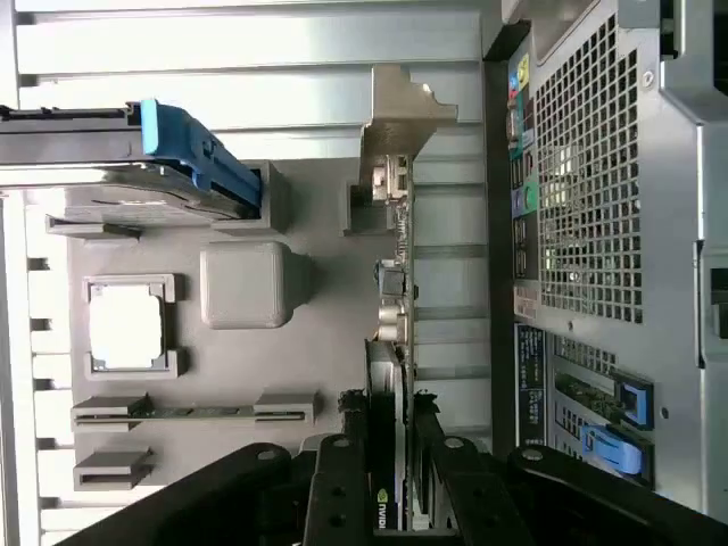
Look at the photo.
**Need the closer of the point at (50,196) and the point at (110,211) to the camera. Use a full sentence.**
Of the point at (50,196) and the point at (110,211), nearest the camera position is the point at (50,196).

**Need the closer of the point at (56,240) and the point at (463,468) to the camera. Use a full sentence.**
Of the point at (56,240) and the point at (463,468), nearest the camera position is the point at (463,468).

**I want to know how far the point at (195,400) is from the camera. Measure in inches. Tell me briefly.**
The point at (195,400) is at a depth of 11.4 inches.

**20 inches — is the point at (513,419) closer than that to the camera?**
Yes

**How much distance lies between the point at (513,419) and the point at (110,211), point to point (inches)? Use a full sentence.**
The straight-line distance between the point at (513,419) and the point at (110,211) is 9.9 inches.

